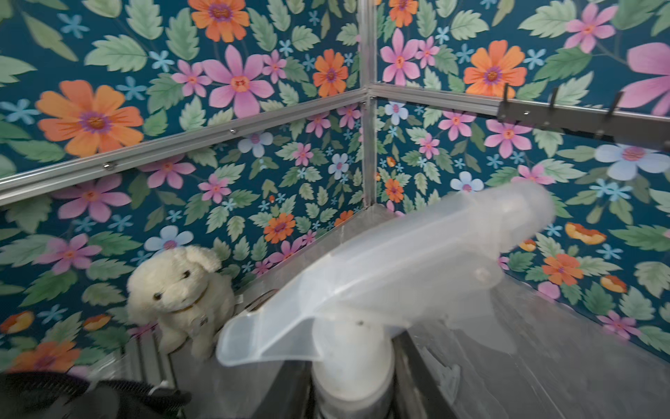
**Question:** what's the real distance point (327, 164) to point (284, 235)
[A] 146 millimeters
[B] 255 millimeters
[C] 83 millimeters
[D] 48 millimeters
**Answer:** B

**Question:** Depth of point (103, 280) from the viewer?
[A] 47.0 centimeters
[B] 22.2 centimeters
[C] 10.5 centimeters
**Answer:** A

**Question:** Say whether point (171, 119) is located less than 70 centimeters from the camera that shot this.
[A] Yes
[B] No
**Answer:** A

